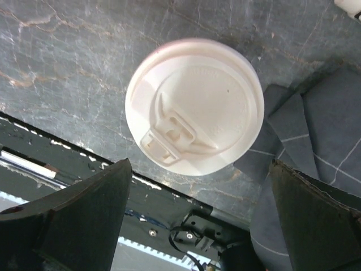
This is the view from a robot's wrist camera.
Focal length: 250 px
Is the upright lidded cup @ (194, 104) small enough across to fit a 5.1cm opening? No
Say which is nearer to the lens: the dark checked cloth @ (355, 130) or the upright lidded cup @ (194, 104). The upright lidded cup
